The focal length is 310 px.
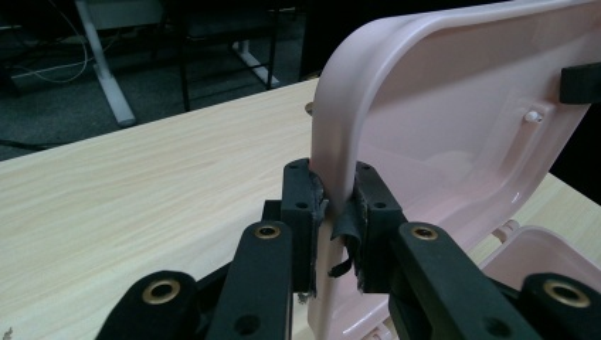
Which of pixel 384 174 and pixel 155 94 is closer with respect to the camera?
pixel 384 174

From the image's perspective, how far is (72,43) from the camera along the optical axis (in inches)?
66.36

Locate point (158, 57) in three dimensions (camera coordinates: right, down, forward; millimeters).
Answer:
(-798, -634, 1728)

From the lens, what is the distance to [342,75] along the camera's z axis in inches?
3.26

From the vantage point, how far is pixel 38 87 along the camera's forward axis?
4.635ft

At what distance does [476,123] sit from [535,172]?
93mm

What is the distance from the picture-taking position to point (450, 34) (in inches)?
5.06

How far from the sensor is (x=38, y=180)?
1.146ft

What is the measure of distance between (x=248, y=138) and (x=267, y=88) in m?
1.227

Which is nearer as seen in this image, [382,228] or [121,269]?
[382,228]

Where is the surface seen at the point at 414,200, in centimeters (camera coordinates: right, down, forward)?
(7.3, 2.0, 19.3)

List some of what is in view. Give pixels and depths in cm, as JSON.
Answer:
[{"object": "pale pink moulded-plastic box lid", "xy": [454, 133], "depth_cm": 18.3}]

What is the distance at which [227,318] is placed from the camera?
0.048 m

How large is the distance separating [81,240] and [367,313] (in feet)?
0.968

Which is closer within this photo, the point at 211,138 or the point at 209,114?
the point at 211,138

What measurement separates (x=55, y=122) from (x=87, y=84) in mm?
292

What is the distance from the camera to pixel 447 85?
0.156m

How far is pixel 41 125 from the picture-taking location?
125.9 cm
